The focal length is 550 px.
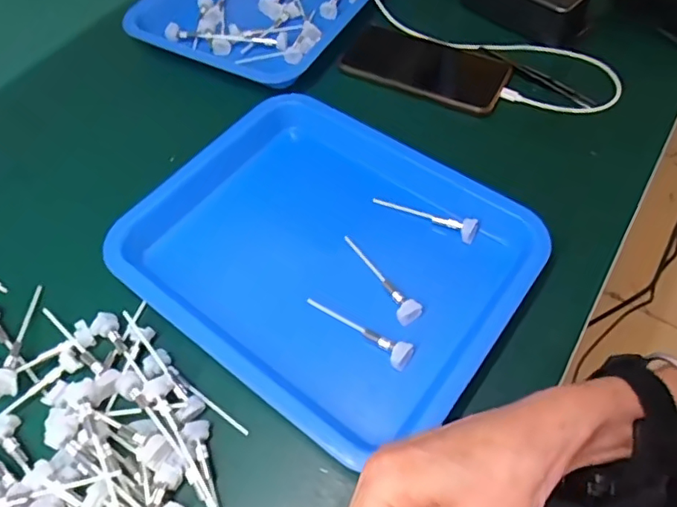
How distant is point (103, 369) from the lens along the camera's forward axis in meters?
0.396

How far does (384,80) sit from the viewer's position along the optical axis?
21.35 inches

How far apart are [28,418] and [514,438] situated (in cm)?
32.6

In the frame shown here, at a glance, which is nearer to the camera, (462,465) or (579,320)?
(462,465)

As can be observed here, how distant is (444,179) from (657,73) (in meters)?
0.294

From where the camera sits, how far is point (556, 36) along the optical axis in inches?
21.41

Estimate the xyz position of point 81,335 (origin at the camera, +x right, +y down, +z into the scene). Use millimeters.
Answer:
(-181, 57, 414)

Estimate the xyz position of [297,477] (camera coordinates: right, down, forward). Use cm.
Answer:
(-2.4, 13.8, 36.1)

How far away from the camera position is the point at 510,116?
1.668ft

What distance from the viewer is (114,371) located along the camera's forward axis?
1.287 feet

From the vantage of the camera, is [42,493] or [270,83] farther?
[270,83]

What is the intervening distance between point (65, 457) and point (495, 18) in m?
0.562

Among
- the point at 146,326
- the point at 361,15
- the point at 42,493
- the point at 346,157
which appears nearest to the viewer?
the point at 42,493

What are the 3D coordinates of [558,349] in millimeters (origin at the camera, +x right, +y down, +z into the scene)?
(168, 72, 420)

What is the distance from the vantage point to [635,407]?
0.267 meters

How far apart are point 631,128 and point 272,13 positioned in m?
0.396

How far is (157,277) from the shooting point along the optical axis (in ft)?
1.460

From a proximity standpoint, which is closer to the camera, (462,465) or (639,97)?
(462,465)

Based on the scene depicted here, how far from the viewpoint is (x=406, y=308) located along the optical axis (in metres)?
0.398

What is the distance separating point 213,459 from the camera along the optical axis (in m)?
0.370

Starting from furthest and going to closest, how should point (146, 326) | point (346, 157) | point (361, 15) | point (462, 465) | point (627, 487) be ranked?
point (361, 15) > point (346, 157) > point (146, 326) > point (627, 487) > point (462, 465)

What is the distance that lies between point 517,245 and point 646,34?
12.43 inches

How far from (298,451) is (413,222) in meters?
0.198
